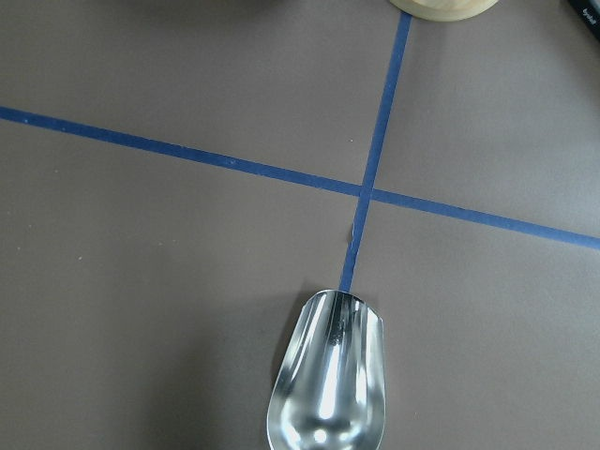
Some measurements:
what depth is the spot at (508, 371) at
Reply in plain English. Somewhere near 15.5 in.
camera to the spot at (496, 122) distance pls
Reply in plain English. Approximately 15.0 in.
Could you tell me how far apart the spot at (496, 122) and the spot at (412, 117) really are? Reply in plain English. Estimated: 3.0 in.
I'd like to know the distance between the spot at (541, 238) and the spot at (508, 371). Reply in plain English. Somewhere around 4.9 in.
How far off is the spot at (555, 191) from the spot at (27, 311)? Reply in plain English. Close to 18.4 in.
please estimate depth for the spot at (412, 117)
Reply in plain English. The spot at (412, 117) sits about 14.8 in away.
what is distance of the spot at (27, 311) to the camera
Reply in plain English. Maybe 14.1 in.
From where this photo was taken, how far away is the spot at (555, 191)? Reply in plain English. About 15.3 in from the camera.
